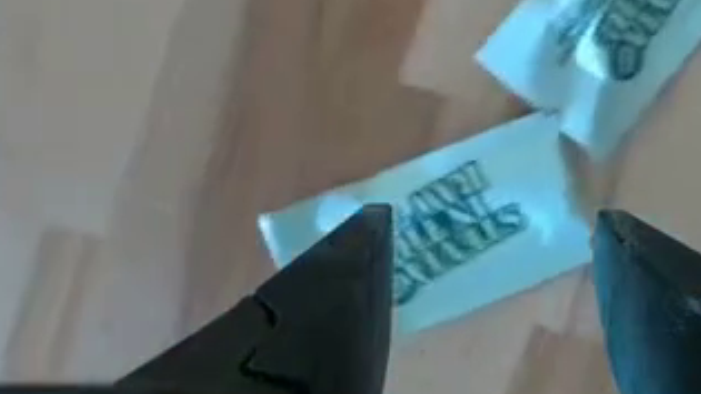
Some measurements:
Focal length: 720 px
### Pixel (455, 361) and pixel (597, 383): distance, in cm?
~3.2 centimetres

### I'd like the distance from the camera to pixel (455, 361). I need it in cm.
~15.4 centimetres

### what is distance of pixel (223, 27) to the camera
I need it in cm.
~13.9 centimetres

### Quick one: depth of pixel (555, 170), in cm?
~14.6 centimetres

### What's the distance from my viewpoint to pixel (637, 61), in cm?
~14.1 centimetres

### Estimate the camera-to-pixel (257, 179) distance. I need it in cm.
~14.6 centimetres

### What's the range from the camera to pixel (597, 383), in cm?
~15.6 centimetres

